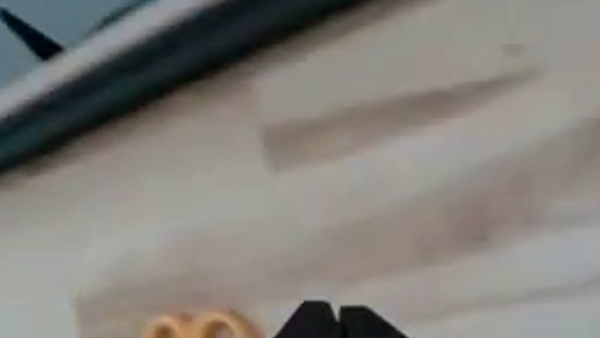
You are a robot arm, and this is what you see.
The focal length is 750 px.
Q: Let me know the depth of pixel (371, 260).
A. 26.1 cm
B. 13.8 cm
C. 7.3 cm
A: A
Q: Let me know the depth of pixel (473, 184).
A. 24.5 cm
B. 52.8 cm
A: A
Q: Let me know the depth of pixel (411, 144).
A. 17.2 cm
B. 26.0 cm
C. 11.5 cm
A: B
